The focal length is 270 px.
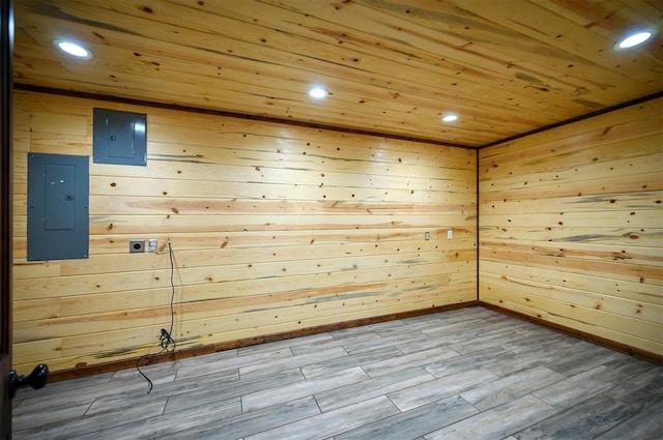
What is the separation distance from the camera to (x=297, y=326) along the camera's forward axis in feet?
10.1

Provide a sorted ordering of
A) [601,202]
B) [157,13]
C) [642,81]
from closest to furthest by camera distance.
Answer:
[157,13] → [642,81] → [601,202]

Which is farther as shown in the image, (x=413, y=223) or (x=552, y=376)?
(x=413, y=223)

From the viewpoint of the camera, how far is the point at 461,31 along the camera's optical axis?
1612 millimetres

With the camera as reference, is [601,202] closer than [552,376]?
No

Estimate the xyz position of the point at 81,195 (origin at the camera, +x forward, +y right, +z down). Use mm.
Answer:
(2336, -2162, -215)

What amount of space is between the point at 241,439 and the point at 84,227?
216 cm

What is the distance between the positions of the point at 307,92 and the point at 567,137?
9.93 feet

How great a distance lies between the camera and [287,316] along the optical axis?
3047 millimetres

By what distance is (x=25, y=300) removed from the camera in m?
2.21

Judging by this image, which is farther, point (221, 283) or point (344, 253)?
point (344, 253)

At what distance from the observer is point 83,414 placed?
6.19 ft

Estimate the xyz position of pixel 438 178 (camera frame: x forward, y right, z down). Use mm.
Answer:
(3873, 1536, -594)

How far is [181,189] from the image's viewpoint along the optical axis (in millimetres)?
2639

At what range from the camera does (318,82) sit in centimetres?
220

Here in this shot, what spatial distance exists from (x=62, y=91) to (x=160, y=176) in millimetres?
974

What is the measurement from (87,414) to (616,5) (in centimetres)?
409

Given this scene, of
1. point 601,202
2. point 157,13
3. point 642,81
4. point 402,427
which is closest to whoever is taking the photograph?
point 157,13

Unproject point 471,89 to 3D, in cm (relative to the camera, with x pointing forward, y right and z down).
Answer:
(232, 120, -112)

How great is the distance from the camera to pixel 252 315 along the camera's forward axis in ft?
9.50

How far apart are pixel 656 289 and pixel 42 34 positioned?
5.11 m

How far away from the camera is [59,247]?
2.28 metres

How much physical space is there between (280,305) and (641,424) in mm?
2891
